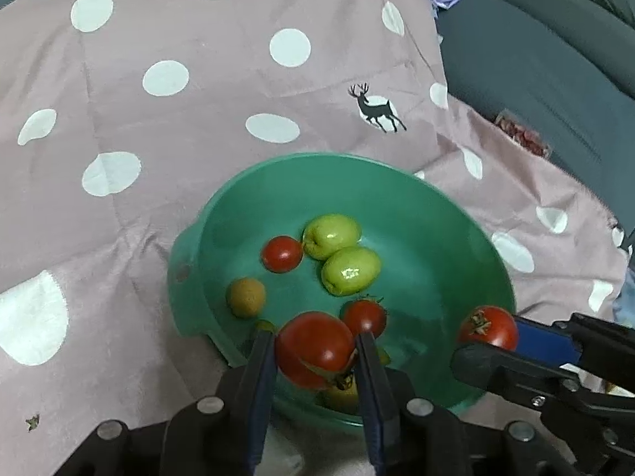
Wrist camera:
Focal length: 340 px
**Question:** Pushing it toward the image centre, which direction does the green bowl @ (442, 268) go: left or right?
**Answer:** left

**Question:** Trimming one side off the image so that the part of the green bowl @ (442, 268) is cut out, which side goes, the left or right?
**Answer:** right

